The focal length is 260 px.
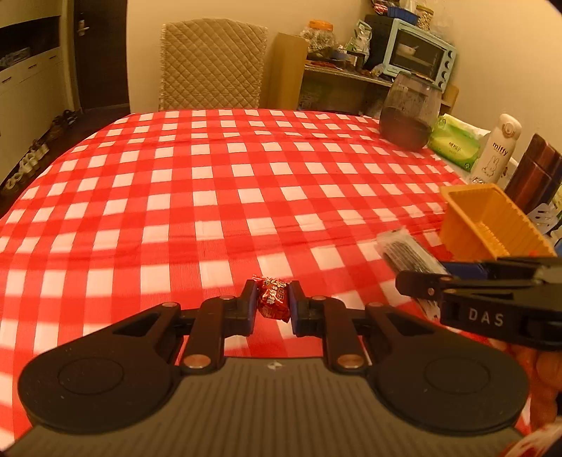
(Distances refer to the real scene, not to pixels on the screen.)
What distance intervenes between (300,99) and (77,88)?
2.561 metres

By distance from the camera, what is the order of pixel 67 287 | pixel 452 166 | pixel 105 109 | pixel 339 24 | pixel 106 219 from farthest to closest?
pixel 105 109 → pixel 339 24 → pixel 452 166 → pixel 106 219 → pixel 67 287

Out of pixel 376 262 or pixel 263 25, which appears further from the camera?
pixel 263 25

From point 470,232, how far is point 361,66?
1027 millimetres

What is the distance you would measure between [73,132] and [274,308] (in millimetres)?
2745

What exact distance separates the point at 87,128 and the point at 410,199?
2690mm

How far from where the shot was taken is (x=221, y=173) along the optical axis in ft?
1.090

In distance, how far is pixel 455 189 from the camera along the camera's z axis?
275 mm

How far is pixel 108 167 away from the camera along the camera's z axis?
12.28 inches

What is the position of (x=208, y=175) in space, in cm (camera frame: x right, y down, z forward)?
(-8.3, -5.9, 32.5)

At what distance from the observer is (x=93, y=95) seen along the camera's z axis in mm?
2129

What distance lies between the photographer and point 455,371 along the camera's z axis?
1.81 inches

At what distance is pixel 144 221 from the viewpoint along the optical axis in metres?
0.250

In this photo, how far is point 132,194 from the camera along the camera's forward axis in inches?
11.02

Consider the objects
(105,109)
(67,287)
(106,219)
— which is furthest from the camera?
(105,109)

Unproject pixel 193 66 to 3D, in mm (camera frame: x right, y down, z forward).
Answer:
(-312, -604, 860)

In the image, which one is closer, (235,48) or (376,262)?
(376,262)

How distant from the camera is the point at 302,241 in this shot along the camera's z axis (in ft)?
0.863

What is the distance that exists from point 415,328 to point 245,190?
0.264 metres

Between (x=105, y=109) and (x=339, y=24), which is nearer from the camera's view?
(x=339, y=24)

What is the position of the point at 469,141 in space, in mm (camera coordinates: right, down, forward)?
(471, -193, 479)

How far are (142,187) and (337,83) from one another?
127.5 cm

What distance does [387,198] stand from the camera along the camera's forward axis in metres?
0.345
